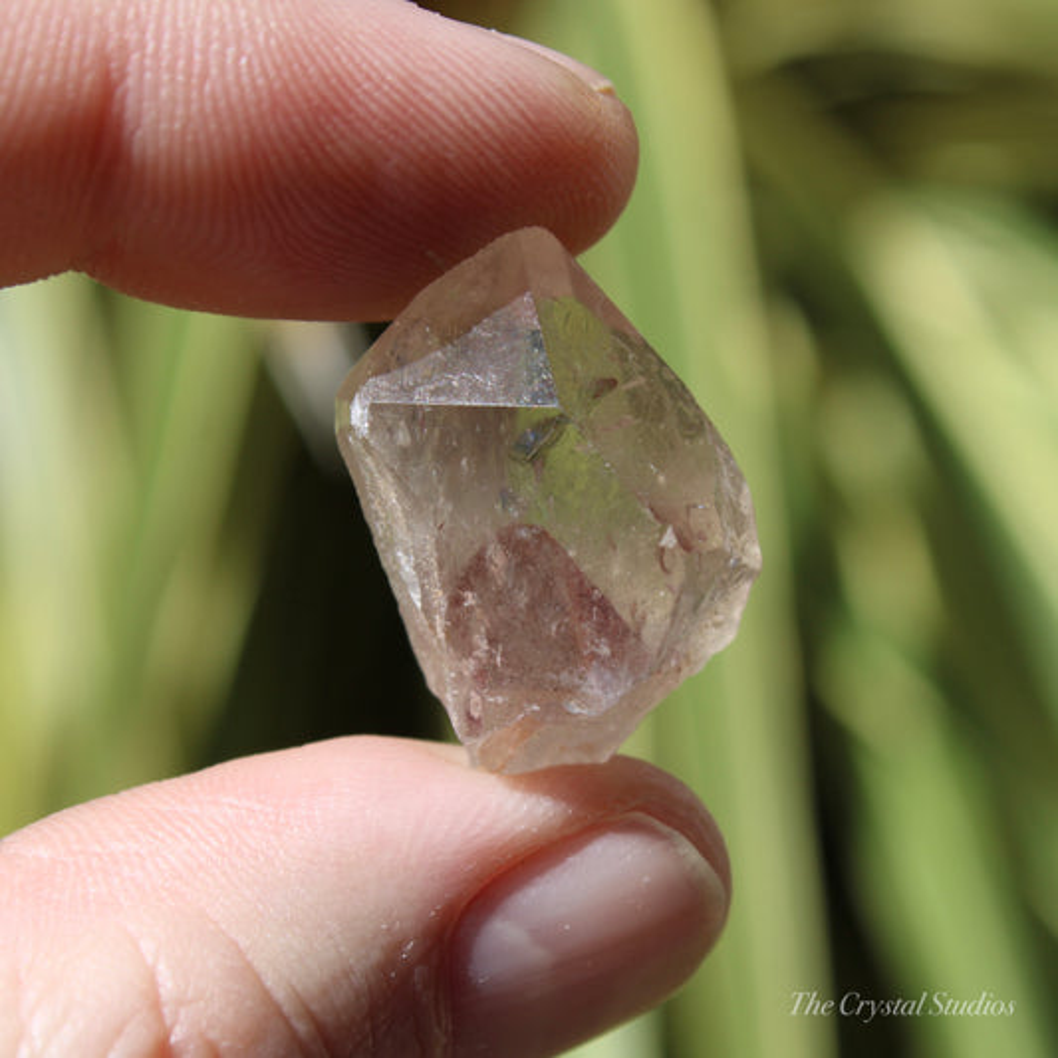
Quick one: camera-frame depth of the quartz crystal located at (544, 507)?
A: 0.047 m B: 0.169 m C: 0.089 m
C
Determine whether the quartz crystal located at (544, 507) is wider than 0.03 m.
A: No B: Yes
A
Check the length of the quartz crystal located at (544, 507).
0.025 m
